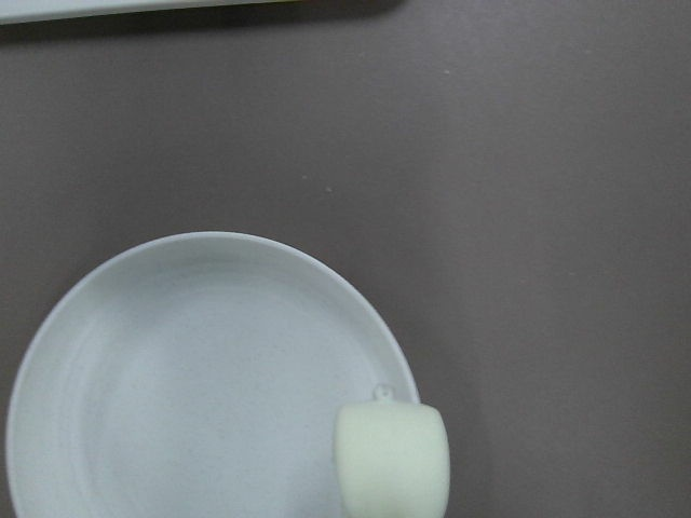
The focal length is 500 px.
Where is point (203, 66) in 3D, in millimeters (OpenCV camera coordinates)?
(-78, -105, 273)

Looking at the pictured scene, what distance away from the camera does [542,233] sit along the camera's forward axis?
0.842 feet

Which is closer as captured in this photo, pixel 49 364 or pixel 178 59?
pixel 49 364

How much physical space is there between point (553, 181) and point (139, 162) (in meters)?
0.220

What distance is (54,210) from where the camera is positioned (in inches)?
10.76

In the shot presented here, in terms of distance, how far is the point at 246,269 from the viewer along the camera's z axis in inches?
9.92

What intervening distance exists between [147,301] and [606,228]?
23.8 centimetres

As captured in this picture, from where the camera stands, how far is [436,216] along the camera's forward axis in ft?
0.853

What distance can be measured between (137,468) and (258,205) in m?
0.150

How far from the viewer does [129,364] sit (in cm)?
26.0

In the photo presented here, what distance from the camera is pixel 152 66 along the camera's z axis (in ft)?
0.902

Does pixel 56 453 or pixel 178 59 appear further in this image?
pixel 178 59

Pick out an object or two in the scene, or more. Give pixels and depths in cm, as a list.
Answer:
- bun [390, 463]: 17.0 cm

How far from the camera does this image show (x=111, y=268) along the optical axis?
243mm

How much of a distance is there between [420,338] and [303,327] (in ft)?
0.197

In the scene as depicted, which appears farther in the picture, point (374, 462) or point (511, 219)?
point (511, 219)

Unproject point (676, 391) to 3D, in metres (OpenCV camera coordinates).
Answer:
(0.164, 0.067, 0.248)

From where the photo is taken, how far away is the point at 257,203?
0.266 meters
